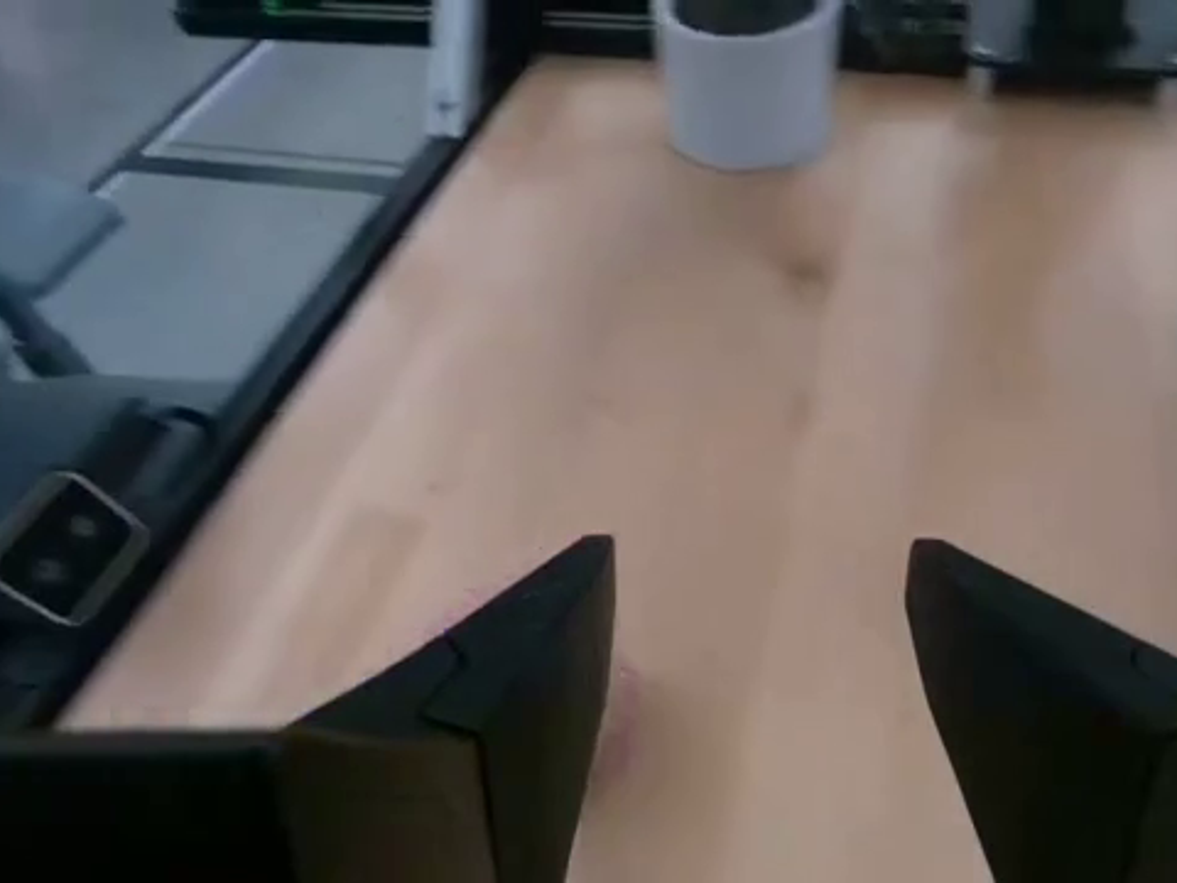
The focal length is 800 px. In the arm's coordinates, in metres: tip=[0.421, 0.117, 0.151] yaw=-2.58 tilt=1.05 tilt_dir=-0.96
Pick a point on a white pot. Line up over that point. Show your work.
White pot: at (749, 79)
Where the gripper would land: (777, 850)
Gap right in the picture ≈ 0.006 m (measured parallel to the ground, though from here the point appears left of the landing spot)
Gap up in the picture ≈ 0.333 m
Picture right, in the arm's axes = (cos(yaw), sin(yaw)) = (cos(-2.58), sin(-2.58)) = (-0.846, -0.533)
Picture up, in the arm's axes = (-sin(yaw), cos(yaw)) = (0.533, -0.846)
Move = gap right × picture right + gap up × picture up = 0.006 × (-0.846, -0.533) + 0.333 × (0.533, -0.846) = (0.172, -0.285) m
New position = tip + move = (0.421, 0.117) + (0.172, -0.285) = (0.593, -0.168) m
Distance to move = √(0.172² + (-0.285)²) = 0.333 m
Lined up already (within 0.02 m)? 0.333 ≥ 0.02, so no
